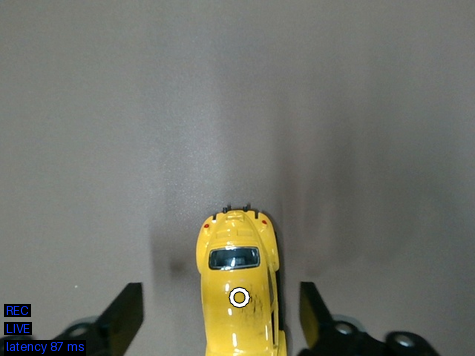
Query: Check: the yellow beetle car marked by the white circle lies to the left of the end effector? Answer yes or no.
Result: No
